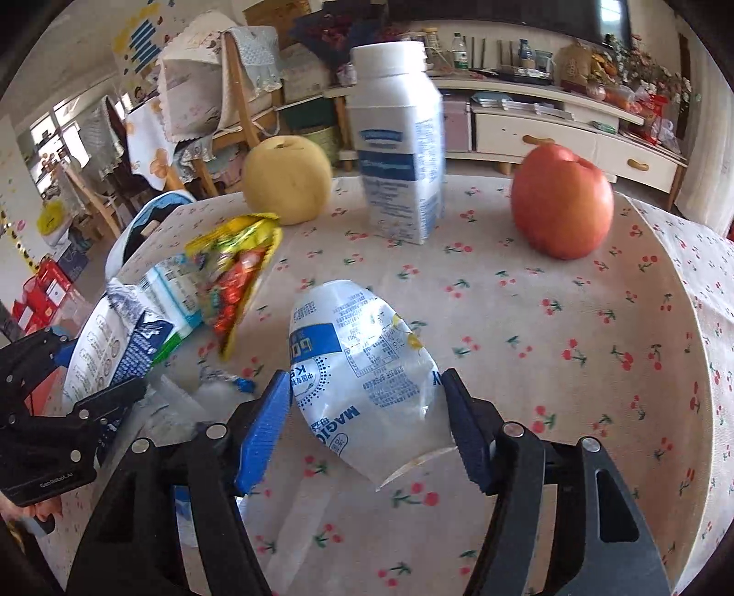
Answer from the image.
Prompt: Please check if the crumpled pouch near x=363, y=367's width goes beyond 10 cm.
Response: no

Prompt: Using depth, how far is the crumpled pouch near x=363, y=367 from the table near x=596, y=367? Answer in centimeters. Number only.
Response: 12.1

